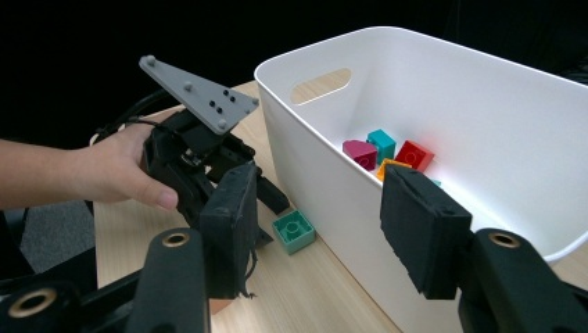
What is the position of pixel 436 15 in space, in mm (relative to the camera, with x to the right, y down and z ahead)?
(622, -654, 1303)

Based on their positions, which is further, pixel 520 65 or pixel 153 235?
pixel 153 235

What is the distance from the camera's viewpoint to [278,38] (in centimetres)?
97.0

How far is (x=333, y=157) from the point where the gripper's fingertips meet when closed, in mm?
81

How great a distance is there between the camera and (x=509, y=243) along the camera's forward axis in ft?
0.21

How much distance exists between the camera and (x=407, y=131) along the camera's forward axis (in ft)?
1.21

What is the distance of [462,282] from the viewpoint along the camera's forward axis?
7.0cm

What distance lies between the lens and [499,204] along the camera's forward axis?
297mm

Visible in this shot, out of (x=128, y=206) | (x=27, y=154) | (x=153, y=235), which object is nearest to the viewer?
(x=27, y=154)

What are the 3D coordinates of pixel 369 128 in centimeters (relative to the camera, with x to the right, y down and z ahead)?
(10.1, -5.0, 40.1)

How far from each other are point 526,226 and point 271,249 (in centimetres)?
24.2

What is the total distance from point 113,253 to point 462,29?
1.59m

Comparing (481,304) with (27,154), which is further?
(27,154)

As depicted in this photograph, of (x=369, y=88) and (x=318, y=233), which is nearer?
(x=318, y=233)

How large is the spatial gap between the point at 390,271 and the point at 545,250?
162 millimetres

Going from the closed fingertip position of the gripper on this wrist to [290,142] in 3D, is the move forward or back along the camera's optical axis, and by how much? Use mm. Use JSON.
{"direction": "forward", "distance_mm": 137}

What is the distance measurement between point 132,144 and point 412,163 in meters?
0.29

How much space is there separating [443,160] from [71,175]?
370mm

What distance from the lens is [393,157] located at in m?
0.37

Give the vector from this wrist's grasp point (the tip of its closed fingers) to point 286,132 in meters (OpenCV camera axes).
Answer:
(-0.015, -0.034, 0.135)

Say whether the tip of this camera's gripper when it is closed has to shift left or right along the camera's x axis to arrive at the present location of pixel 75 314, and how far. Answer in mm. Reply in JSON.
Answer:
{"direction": "left", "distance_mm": 50}

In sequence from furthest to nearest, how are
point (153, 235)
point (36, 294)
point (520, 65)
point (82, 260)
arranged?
point (82, 260)
point (153, 235)
point (520, 65)
point (36, 294)

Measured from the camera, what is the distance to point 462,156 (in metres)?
0.32

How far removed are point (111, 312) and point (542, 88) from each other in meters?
0.30

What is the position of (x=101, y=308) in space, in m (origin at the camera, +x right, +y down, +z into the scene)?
(-0.040, 0.030, 0.062)

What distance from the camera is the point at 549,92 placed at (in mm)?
230

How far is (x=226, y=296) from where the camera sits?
7.6cm
